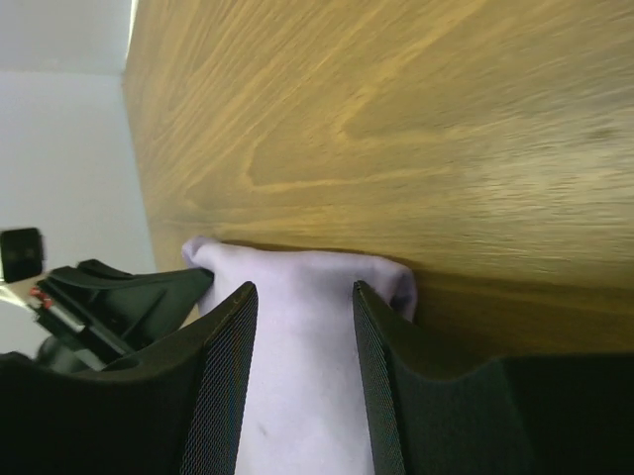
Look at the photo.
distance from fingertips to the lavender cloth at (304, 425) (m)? 0.08
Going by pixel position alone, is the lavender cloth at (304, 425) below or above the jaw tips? below
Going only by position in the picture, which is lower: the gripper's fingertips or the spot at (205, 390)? the spot at (205, 390)
